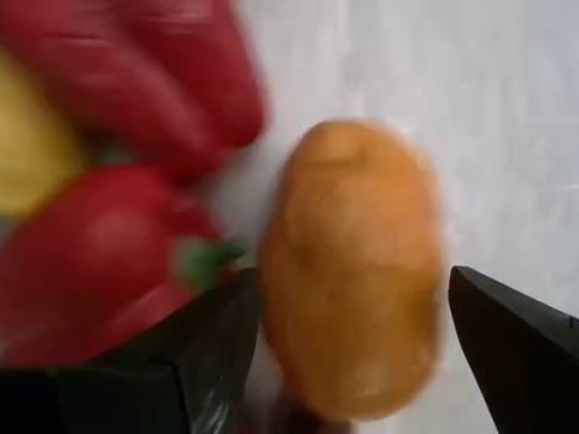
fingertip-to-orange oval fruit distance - 2mm
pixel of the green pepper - Not in view
